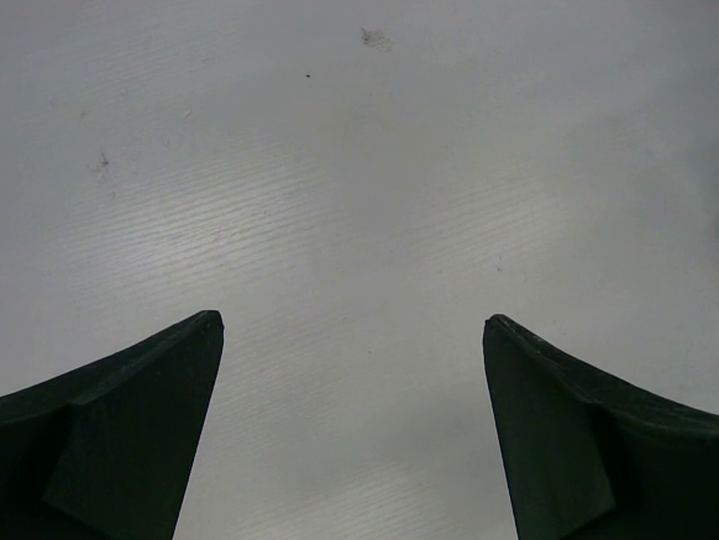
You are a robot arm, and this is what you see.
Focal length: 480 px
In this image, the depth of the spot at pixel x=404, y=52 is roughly 0.325m.
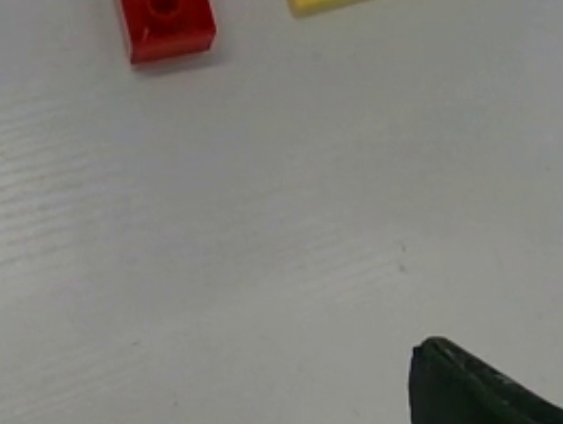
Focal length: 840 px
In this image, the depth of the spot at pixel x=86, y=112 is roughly 0.310m.
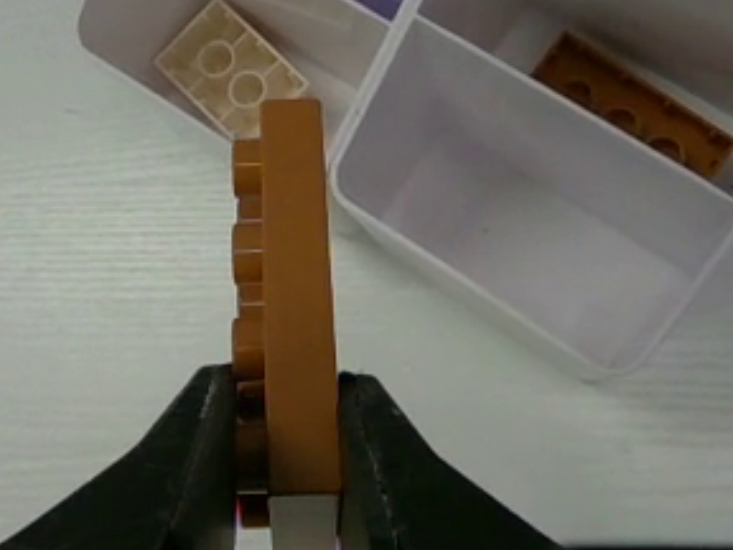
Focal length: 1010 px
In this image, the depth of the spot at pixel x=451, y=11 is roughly 0.272m.
